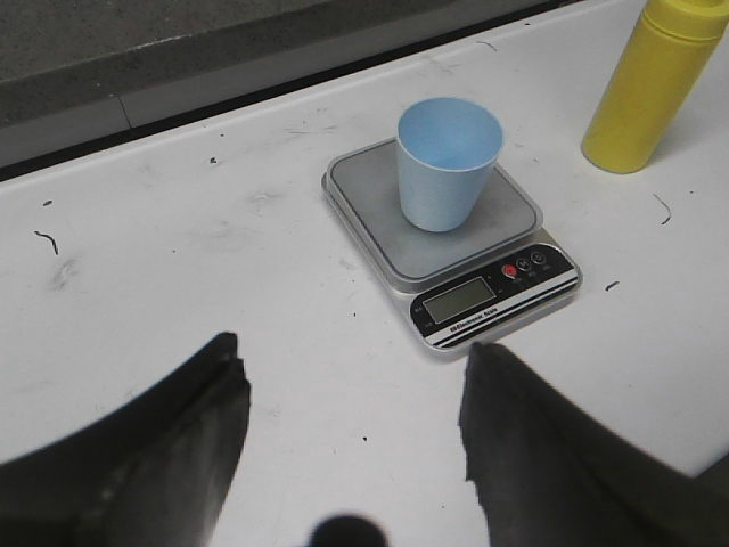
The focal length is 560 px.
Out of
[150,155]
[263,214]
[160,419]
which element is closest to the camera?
[160,419]

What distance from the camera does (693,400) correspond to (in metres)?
0.41

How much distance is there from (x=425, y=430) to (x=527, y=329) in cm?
11.6

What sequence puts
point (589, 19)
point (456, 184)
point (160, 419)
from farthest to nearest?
point (589, 19) > point (456, 184) > point (160, 419)

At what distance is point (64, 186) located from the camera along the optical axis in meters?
0.51

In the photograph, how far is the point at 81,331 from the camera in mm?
425

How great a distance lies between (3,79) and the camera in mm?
448

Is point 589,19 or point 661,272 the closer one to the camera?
point 661,272

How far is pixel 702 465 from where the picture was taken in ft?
1.24

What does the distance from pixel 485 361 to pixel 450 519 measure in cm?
28.8

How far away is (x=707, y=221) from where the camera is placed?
508 mm

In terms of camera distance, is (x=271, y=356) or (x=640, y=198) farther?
(x=640, y=198)

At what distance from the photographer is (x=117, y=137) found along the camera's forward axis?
0.56m

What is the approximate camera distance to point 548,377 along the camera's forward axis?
0.41 metres

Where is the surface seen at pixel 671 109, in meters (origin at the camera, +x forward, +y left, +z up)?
(0.492, -0.267, 0.121)

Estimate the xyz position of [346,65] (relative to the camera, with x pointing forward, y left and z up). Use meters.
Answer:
(0.625, 0.021, 0.204)

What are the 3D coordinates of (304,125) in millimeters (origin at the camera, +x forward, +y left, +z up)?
(570, 62, 125)

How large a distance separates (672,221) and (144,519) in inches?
21.07

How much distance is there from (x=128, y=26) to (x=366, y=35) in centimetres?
23.8

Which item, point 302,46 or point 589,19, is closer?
point 302,46

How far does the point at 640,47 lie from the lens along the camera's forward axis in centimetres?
46.4

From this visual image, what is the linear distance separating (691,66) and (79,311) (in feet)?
1.71

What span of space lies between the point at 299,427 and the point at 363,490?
60 millimetres
